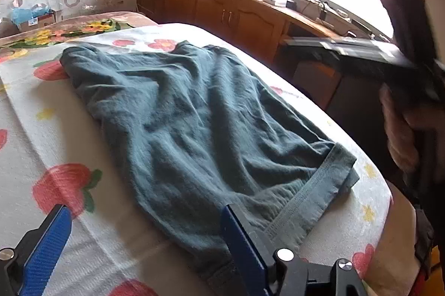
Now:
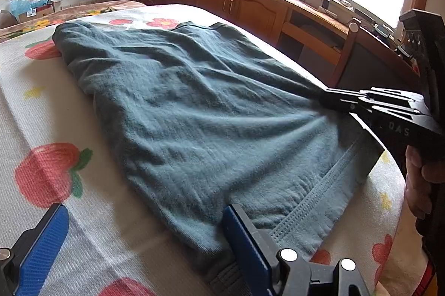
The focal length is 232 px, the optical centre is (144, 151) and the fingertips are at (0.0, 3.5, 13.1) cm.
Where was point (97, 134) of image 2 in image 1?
[105, 157]
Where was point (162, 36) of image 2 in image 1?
[162, 58]
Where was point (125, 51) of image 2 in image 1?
[129, 75]
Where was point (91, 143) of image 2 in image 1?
[100, 165]
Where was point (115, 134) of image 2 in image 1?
[121, 157]
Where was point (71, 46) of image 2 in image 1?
[78, 71]
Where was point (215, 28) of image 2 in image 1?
[210, 49]
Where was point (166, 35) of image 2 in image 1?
[166, 57]
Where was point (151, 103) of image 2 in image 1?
[148, 128]
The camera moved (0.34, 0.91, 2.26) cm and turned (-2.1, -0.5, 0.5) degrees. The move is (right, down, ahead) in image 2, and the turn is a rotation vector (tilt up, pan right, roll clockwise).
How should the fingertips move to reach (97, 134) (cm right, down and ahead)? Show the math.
In image 1: (105, 157)
Lens distortion: small
Corrected for the turn = (105, 157) rotated by (2.1, 0.5, -0.5) degrees = (107, 149)
Parallax in y = 149 - 134 = 15 px
Pixels from centre = 149 - 151 = -2 px
Depth = (focal length · move down - pixels from centre · move ahead) / parallax = (232 · 0.91 - (-2) · 2.26) / 15 = (211.12 - (-4.52)) / 15 = 215.64 / 15 = 14.4 cm
Right of the camera = (x - centre x) · depth / focal length = (97 - 144) · 14.4 / 232 = -2.9 cm
Down from the camera = (y - centre y) · depth / focal length = (134 - 151) · 14.4 / 232 = -1.1 cm
From the fingertips = (right, down, depth) - fingertips = (-2.9, -1.1, 14.4) - (0.0, 3.5, 13.1) = (-2.9, -4.6, 1.3) cm
Between the fingers? no
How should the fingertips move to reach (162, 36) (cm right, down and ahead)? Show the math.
In image 1: (162, 58)
Lens distortion: too large to triangulate
Depth ≈ 22.5 cm
Right of the camera ≈ 1.8 cm
Down from the camera ≈ -12.3 cm
From the fingertips = (right, down, depth) - fingertips = (1.8, -12.3, 22.5) - (0.0, 3.5, 13.1) = (1.8, -15.8, 9.4) cm
Between the fingers? no
